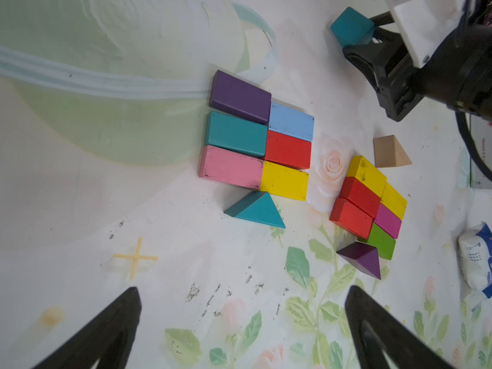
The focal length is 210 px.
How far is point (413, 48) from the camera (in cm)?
18.3
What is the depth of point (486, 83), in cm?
17.0
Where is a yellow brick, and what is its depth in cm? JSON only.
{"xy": [284, 181], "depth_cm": 22.3}
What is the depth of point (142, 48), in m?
0.180
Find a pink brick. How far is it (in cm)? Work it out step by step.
Pixel: (226, 167)
Edge pixels: (201, 160), (262, 174)
Apparent size = √((262 − 201)² + (174 − 160)²) = 63 px
Physical size ≈ 6.1 cm
Depth = focal length × physical size / apparent size = 210 × 6.1 / 63 = 20.3 cm
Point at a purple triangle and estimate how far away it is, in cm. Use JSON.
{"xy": [359, 254], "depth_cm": 26.0}
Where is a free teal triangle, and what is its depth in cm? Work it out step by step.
Pixel: (255, 208)
Edge pixels: (254, 221), (261, 191)
Apparent size = √((261 − 254)² + (221 − 191)²) = 31 px
Physical size ≈ 2.7 cm
Depth = focal length × physical size / apparent size = 210 × 2.7 / 31 = 18.3 cm
